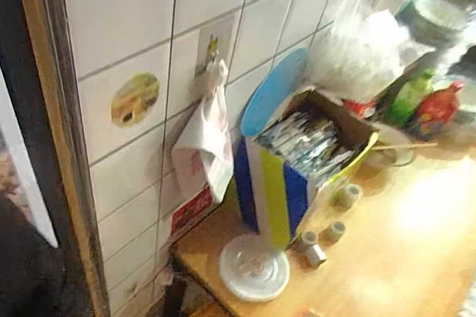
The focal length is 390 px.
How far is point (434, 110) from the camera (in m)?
1.256
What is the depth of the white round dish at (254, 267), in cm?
95.8
